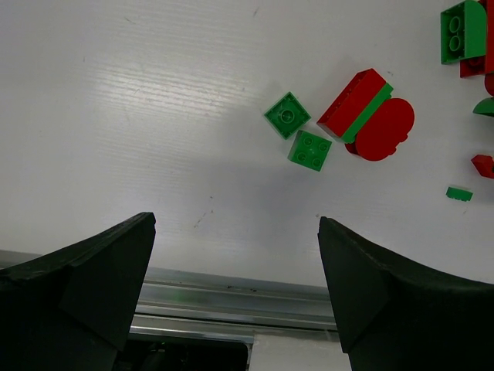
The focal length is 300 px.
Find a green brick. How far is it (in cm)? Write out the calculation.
Location: (287, 116)
Endpoints: (274, 127), (300, 105)
Span in pixels = sqrt((300 - 274)**2 + (127 - 105)**2) = 34 px
Real span ~ 3.2 cm
Depth = focal length * real span / span in pixels = 300 * 3.2 / 34 = 28.2 cm
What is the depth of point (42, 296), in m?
0.070
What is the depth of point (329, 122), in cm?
27.8
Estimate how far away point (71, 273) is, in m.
0.080
